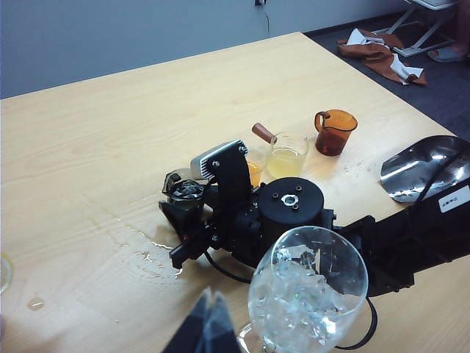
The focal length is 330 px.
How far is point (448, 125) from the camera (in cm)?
202.1
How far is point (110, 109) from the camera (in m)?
0.615
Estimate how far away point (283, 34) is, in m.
2.473
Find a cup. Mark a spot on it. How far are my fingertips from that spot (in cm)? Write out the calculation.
Where the fingertips would meet: pixel (208, 311), depth ≈ 9.5 cm
Cup: pixel (335, 124), depth ≈ 57.9 cm
Forward = object depth − fingertip depth = 57.9 − 9.5 = 48.4 cm
Right of the fingertips ≈ 17.2 cm
Down from the fingertips ≈ -12.9 cm
Straight-line distance = √(forward² + right² + down²) = √(48.4² + 17.2² + (-12.9)²) = 53.0 cm
